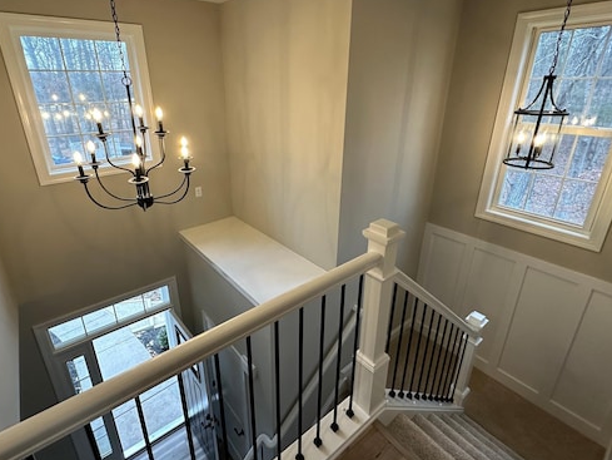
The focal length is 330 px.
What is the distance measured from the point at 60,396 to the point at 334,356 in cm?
307

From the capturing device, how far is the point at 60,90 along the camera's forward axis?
109 inches

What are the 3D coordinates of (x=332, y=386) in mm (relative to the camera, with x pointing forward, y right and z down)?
(3371, 240, 1521)

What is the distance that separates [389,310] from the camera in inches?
64.8

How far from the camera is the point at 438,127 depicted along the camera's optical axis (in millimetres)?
3469

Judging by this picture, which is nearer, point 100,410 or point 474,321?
point 100,410

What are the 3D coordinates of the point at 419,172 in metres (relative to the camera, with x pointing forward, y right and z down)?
(3.49, 1.19, -0.62)

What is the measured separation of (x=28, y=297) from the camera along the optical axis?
3062 millimetres

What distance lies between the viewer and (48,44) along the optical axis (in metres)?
2.59

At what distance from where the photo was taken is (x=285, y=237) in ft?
11.5

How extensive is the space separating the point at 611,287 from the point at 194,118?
165 inches

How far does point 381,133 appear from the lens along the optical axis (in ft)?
9.29

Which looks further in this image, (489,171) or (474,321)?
(489,171)

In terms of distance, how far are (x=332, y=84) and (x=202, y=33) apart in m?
1.85

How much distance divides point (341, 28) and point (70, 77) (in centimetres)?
251

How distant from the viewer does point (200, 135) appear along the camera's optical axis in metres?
3.61

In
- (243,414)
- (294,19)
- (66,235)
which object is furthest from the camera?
(243,414)

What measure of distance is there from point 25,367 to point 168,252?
175cm

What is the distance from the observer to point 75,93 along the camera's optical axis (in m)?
2.85

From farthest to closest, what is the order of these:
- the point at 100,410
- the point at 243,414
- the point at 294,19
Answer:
the point at 243,414, the point at 294,19, the point at 100,410

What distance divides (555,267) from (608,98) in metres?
1.47

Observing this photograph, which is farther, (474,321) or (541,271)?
(541,271)

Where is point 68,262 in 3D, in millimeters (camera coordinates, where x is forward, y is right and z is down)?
(3184, -2429, 324)
